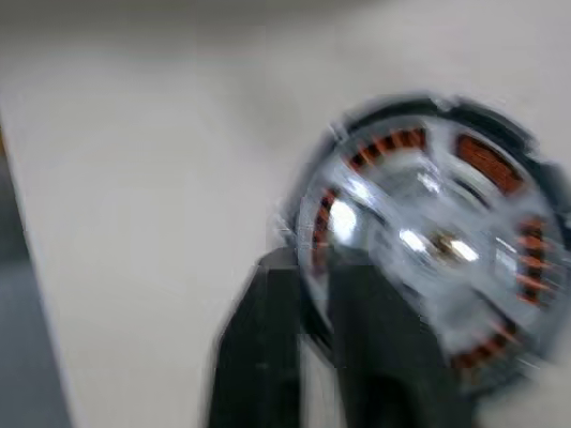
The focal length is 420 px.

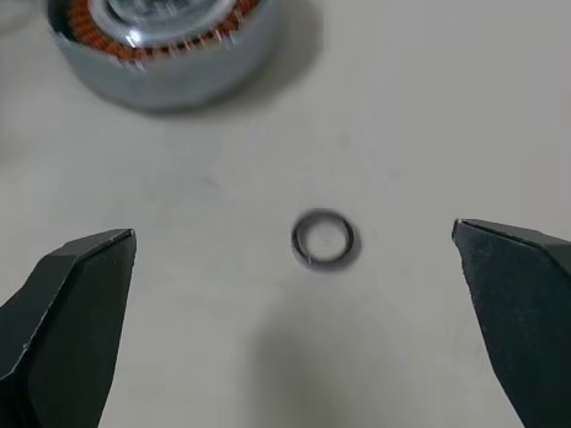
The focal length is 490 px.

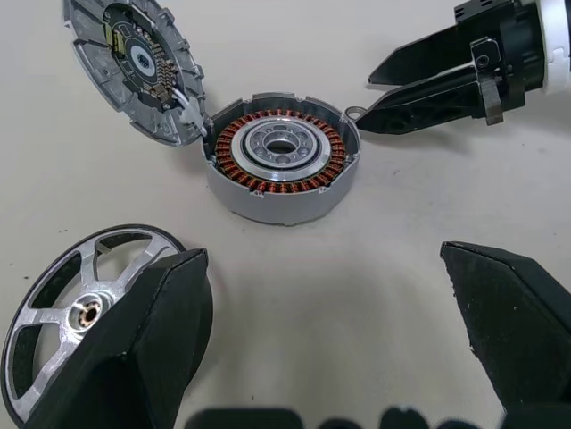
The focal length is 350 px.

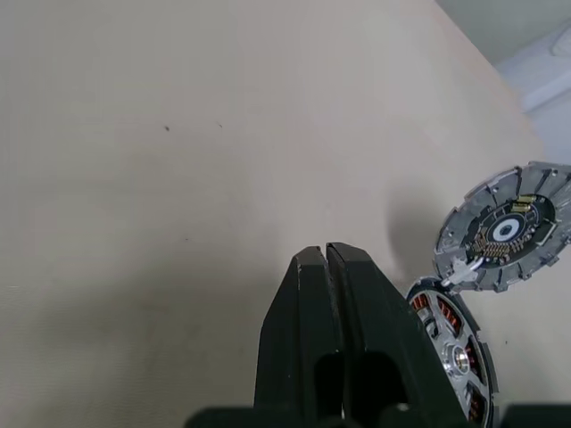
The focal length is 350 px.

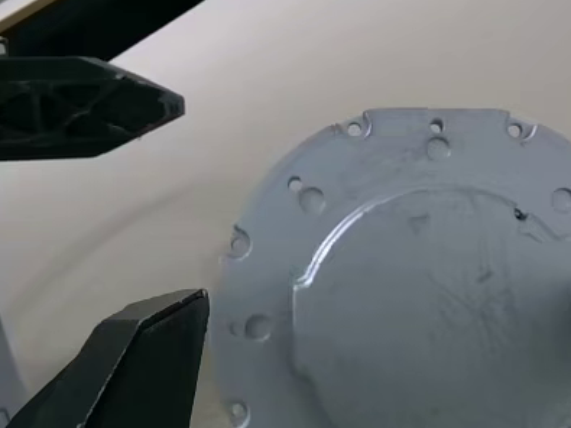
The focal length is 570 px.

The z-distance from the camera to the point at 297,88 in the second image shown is 7.8 inches.
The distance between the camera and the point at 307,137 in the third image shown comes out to 8.0 inches.
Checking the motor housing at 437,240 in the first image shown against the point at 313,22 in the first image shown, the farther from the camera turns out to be the point at 313,22 in the first image shown.
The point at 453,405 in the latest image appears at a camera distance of 3.7 inches.
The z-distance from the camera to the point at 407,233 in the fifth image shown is 3.8 inches.
